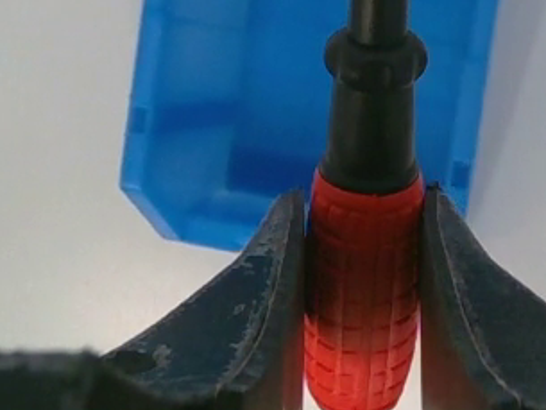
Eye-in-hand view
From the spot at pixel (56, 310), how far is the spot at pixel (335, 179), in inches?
It's about 16.2in.

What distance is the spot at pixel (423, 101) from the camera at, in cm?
About 41.8cm.

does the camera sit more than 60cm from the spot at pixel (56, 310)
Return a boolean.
false

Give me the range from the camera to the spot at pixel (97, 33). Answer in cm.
Approximately 46.5cm.

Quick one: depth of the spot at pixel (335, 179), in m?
Roughly 0.121m from the viewpoint.

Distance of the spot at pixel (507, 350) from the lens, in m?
Roughly 0.077m.

